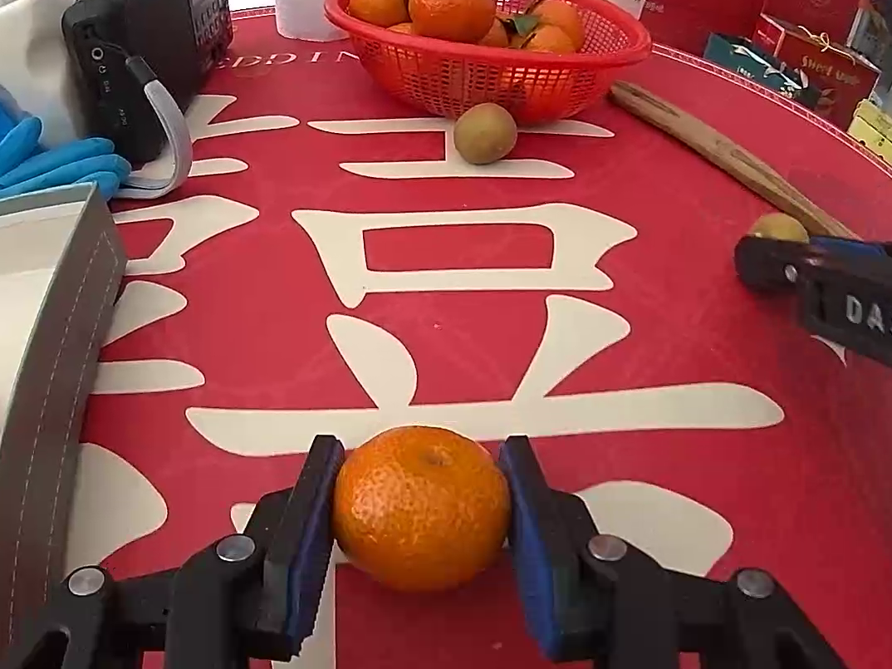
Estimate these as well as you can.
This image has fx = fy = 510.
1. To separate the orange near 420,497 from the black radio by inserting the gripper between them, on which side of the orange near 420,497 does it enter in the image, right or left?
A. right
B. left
B.
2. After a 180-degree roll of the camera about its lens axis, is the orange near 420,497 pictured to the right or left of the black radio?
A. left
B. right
A.
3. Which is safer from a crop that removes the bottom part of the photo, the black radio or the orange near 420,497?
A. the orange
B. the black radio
B.
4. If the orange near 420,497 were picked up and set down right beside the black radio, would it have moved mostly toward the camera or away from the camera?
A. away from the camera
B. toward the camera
A.
